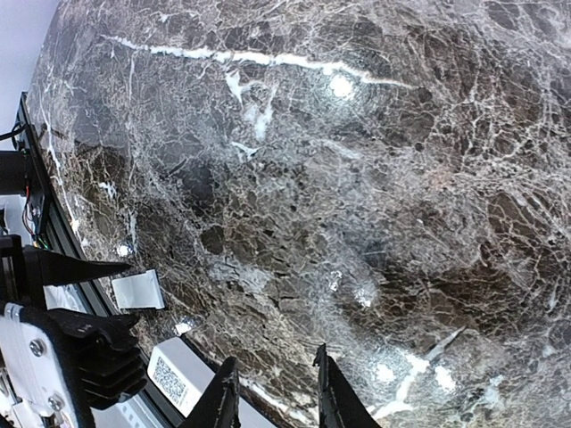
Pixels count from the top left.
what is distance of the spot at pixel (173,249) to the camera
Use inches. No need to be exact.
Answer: 7 inches.
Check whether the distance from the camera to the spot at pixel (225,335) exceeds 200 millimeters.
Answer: No.
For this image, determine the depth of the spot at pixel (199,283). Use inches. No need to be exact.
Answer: 7 inches.
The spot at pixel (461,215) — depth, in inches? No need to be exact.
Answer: 4 inches.
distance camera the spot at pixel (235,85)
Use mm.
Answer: 146 millimeters.
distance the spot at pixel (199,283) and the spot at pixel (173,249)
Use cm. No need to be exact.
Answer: 3 centimeters.
